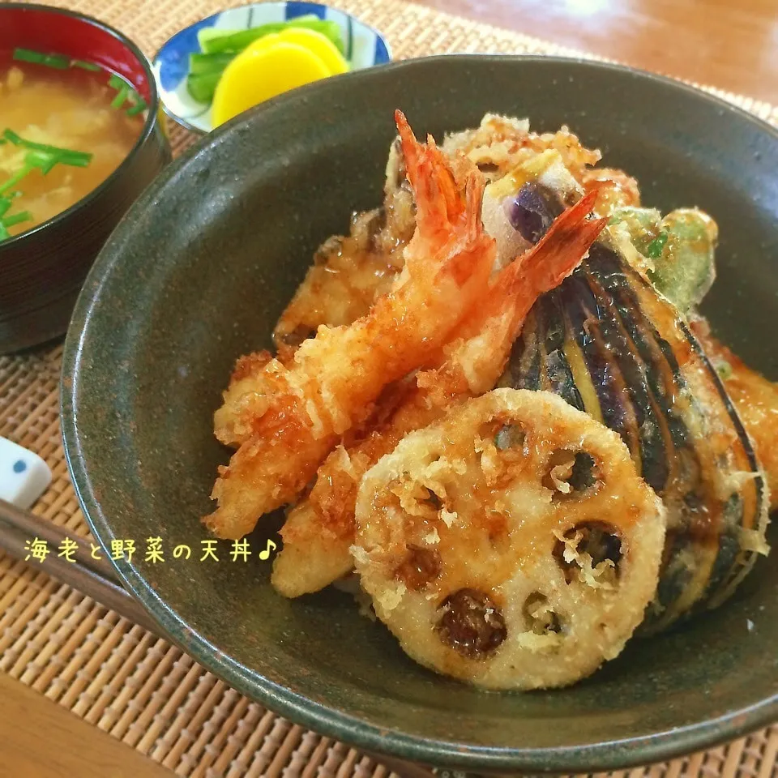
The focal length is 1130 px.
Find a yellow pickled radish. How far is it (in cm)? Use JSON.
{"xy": [273, 70], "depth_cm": 35.3}
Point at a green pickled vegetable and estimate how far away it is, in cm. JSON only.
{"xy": [237, 43], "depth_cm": 38.0}
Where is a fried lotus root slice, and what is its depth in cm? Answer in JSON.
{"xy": [510, 542], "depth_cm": 23.1}
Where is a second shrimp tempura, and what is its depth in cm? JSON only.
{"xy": [356, 348], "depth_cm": 25.3}
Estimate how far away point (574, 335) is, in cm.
24.7
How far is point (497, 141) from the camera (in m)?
0.291
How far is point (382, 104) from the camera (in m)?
0.310
